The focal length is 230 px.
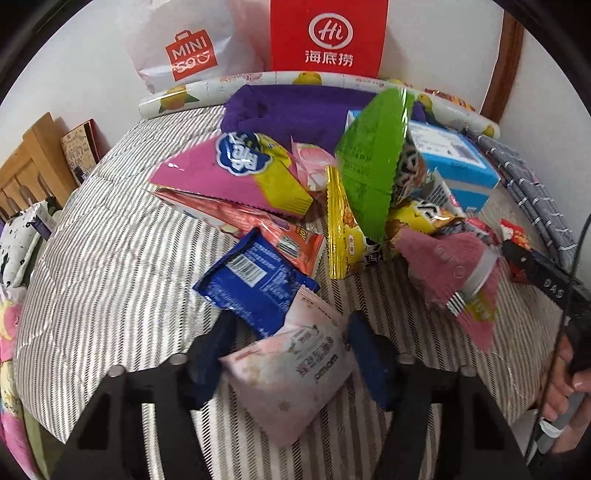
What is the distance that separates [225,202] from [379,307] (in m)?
0.11

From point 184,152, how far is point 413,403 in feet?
0.57

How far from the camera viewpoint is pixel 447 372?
6.4cm

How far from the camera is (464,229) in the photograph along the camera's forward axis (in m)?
0.11

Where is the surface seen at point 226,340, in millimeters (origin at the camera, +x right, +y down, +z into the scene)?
(-31, 40, 100)

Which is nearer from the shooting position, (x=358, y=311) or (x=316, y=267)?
(x=358, y=311)

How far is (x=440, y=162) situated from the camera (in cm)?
14.3

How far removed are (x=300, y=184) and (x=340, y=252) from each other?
0.05 metres

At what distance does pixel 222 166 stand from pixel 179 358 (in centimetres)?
10.7

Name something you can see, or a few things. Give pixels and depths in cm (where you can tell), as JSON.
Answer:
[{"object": "white plastic bag", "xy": [184, 44]}, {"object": "striped quilt", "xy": [110, 259], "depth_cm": 14.5}, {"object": "pale-pink crinkly packet", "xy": [291, 373], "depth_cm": 9.0}]

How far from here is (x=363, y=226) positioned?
105 millimetres

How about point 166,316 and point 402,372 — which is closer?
point 402,372

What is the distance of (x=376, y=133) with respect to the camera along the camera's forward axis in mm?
77

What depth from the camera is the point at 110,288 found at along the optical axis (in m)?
0.13

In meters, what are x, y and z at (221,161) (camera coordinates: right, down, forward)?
(-0.043, -0.058, 0.125)

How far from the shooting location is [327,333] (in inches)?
4.19

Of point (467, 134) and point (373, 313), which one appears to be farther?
point (467, 134)

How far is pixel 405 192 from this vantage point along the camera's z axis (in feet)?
0.34
